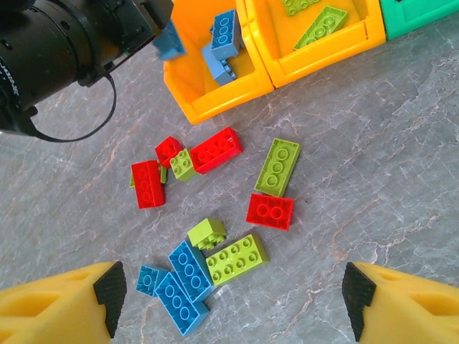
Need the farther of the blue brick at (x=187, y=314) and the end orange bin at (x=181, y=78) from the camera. The end orange bin is deeper.
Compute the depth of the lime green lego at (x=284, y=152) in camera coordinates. I'd say 12.5 in.
